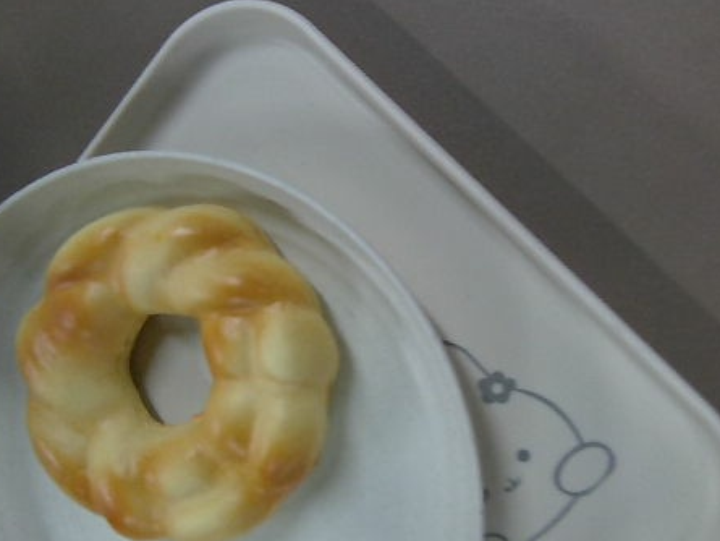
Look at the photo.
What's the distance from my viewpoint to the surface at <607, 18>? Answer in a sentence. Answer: It's about 0.191 m away.
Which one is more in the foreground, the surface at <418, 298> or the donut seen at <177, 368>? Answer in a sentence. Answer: The closer one is the surface at <418, 298>.
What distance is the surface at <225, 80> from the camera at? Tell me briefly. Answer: Depth: 0.232 m.
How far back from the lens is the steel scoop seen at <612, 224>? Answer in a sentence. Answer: I don't see any steel scoop in this image.
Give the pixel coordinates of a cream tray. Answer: <612, 368>
